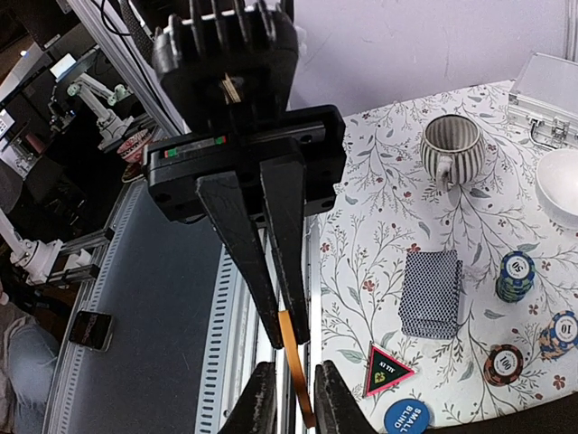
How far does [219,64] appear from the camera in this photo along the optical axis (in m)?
0.06

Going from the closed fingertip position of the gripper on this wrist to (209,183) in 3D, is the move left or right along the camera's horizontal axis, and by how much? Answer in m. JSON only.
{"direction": "left", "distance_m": 0.035}

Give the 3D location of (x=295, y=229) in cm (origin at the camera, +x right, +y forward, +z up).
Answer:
(0.2, 12.6, -0.6)

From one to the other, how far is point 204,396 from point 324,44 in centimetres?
66.3

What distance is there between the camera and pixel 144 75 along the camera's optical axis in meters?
0.59

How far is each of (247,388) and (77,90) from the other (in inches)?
53.95

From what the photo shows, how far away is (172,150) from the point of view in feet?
0.43

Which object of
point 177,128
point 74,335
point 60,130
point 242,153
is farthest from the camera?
point 60,130

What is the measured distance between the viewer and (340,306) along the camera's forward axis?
38.0cm

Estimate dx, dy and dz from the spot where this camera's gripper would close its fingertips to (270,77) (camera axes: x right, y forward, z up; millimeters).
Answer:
(-7, -17, 89)

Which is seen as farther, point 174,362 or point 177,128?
point 177,128

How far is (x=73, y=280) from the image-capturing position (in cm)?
66.5

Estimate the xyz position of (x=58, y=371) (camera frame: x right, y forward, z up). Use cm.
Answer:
(-52.6, 49.7, -35.3)

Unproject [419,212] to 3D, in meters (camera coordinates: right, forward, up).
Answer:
(0.185, 0.417, 0.003)

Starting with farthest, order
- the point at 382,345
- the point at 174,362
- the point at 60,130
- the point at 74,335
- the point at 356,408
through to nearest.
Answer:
the point at 60,130 > the point at 74,335 > the point at 174,362 > the point at 382,345 > the point at 356,408

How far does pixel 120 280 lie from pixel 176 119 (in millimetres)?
403

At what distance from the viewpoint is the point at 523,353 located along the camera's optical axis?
0.25 metres

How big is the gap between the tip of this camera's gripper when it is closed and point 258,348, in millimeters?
320

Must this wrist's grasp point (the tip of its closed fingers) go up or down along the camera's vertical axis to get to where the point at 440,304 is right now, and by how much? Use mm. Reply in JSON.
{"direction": "down", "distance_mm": 47}

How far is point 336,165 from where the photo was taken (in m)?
0.16

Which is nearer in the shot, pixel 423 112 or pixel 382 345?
pixel 382 345

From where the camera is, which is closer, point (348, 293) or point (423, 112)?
point (348, 293)

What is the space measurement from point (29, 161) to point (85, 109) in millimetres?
954

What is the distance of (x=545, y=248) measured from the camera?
30.1 centimetres

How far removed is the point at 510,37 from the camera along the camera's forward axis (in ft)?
1.60

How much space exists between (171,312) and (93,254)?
1.320 ft

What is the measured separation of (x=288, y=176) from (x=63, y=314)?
7.642ft
